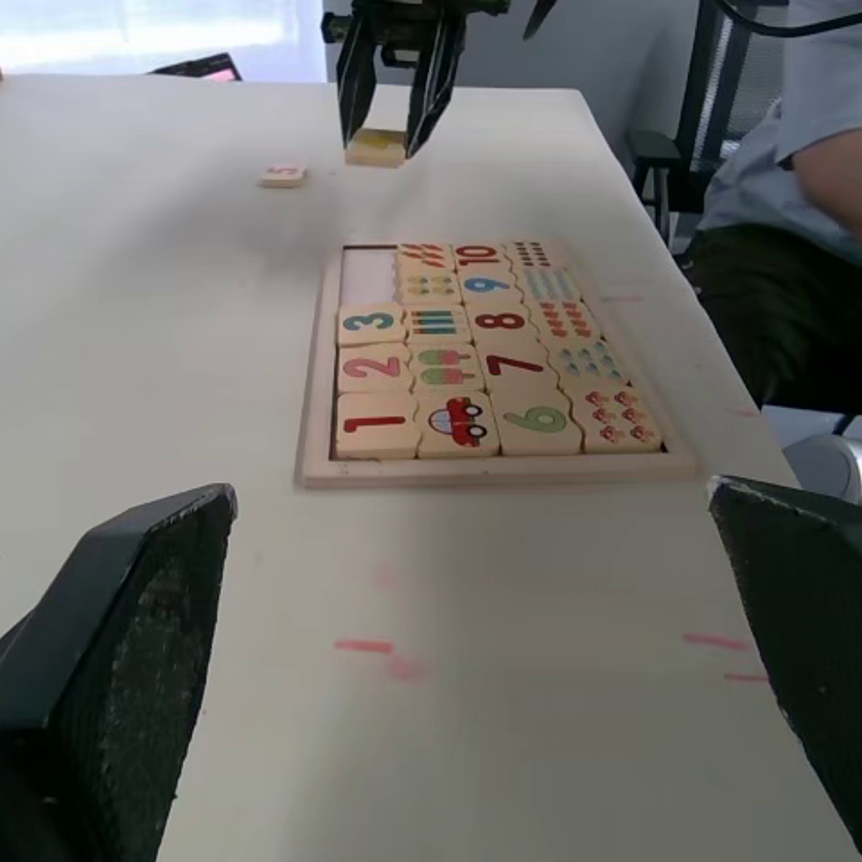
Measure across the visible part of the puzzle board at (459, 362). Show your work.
Real size ≈ 13.3 cm
Opposite edges: (309, 366), (636, 359)
Apparent size = √((636 - 309)² + (366 - 359)²) = 327 px
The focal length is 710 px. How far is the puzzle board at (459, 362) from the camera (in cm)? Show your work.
Distance = focal length × real size / apparent size = 710 × 13.3 / 327 = 28.9 cm
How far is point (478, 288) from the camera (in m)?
0.334
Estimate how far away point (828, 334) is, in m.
0.850
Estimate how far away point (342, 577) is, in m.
0.194
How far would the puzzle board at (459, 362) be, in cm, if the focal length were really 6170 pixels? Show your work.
Distance = focal length × real size / apparent size = 6170 × 13.3 / 327 = 251.0 cm
